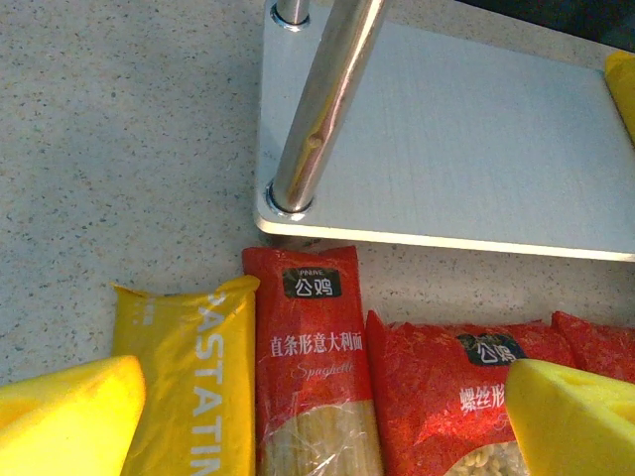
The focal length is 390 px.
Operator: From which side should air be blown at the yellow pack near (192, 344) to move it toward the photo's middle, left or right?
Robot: Left
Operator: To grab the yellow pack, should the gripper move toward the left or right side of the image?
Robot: Left
